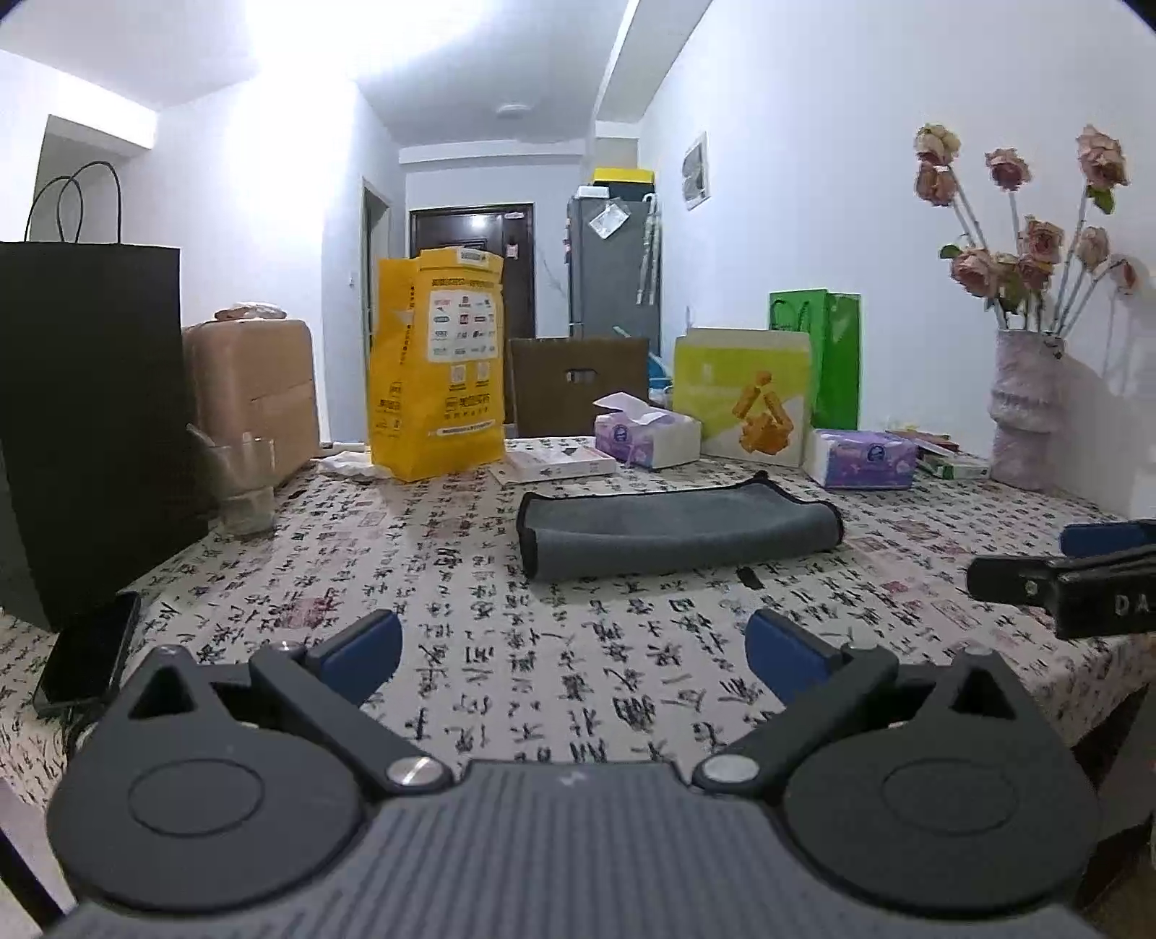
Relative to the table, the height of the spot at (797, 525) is 0.027 meters.
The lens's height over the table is 0.195 meters.
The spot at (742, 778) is 0.144 meters above the table.
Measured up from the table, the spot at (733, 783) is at 0.144 meters.
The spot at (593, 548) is 0.025 meters above the table.
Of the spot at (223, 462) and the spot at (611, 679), the spot at (223, 462) is higher.
